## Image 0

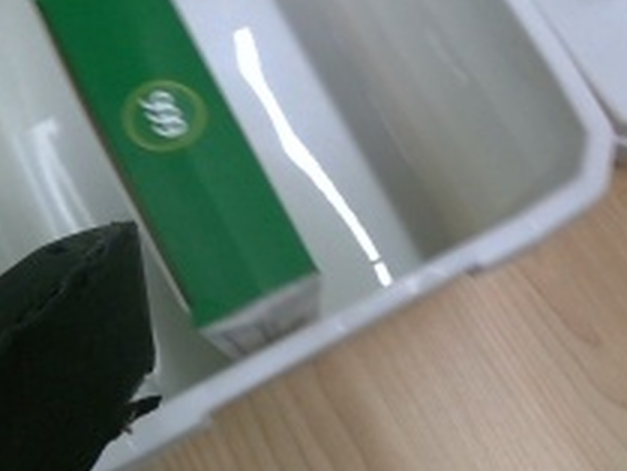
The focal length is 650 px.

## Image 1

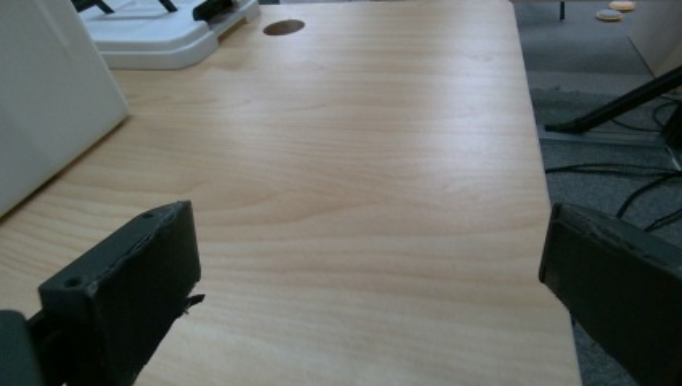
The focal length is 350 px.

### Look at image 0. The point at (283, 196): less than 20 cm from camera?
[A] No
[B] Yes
A

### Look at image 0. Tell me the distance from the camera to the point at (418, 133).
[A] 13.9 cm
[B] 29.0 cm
B

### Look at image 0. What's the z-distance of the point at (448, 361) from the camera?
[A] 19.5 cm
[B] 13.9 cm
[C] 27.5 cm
C

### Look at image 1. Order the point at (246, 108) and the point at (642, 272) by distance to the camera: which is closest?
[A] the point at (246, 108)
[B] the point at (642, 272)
B

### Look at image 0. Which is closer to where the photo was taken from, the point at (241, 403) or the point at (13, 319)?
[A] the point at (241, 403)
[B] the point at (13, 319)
B

